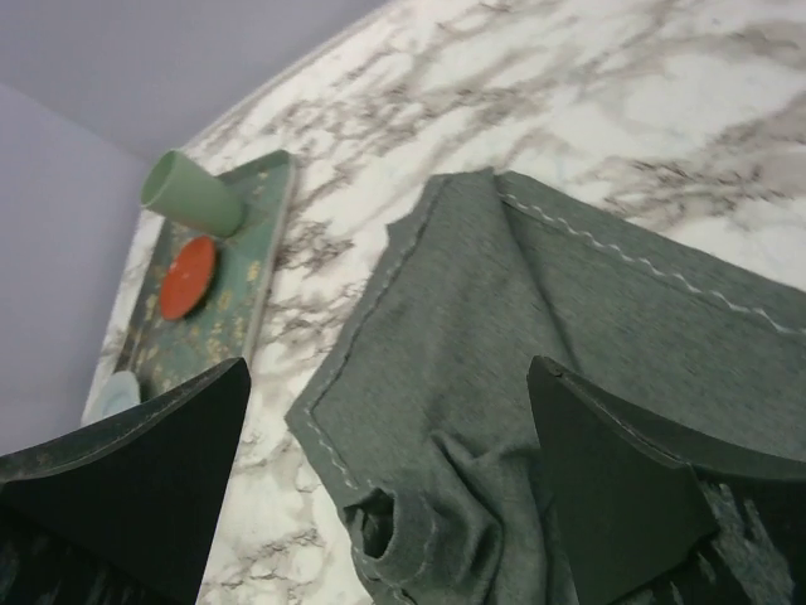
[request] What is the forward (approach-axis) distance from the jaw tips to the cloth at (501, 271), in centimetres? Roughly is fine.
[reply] 16 cm.
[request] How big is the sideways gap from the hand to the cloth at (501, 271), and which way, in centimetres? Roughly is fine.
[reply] 7 cm to the right.
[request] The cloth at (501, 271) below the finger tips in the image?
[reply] No.
